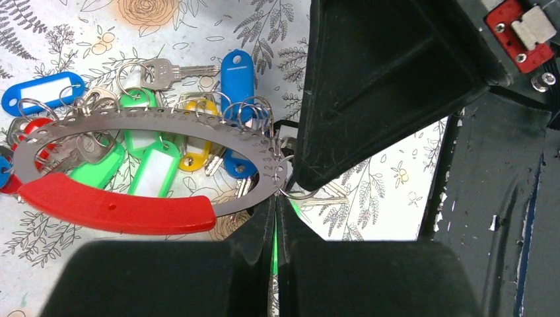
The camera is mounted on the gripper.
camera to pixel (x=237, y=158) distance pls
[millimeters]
Around 175 mm.
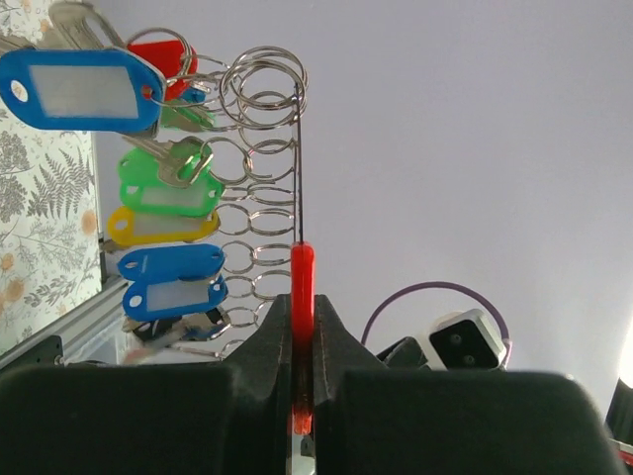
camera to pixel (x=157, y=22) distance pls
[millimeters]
Around 690 mm.
